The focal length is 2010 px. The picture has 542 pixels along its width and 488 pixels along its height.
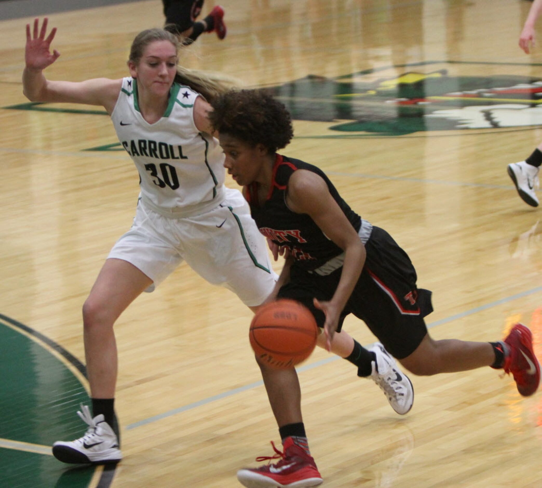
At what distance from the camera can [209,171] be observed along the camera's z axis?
7781 millimetres

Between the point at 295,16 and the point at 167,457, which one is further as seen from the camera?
the point at 295,16

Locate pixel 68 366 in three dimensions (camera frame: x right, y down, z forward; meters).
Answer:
(-0.95, 0.57, 9.38)

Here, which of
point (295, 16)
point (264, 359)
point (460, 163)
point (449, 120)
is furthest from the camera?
point (295, 16)

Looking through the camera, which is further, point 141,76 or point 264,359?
point 141,76

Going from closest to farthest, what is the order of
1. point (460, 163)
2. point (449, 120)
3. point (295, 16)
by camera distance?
1. point (460, 163)
2. point (449, 120)
3. point (295, 16)

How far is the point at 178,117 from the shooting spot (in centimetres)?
757

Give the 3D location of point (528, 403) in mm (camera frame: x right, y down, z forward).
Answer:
(1003, 619, 7809)

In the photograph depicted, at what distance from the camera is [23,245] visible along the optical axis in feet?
44.7

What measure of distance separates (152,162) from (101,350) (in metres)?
0.78

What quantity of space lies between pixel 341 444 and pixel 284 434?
31.5 inches

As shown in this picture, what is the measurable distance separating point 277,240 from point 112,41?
29388 millimetres

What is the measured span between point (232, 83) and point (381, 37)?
86.2 ft

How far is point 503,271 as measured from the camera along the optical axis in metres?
11.3

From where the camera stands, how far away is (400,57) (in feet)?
95.7

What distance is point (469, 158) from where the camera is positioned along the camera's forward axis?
1689cm

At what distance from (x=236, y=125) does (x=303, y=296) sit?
2.42 ft

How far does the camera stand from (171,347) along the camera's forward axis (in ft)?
32.1

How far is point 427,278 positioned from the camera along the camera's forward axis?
1121cm

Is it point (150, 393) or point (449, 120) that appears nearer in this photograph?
point (150, 393)

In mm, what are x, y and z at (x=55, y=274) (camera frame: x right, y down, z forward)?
(-1328, 186, 12336)

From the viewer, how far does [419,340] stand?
6934 mm

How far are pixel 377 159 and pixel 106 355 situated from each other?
34.0ft
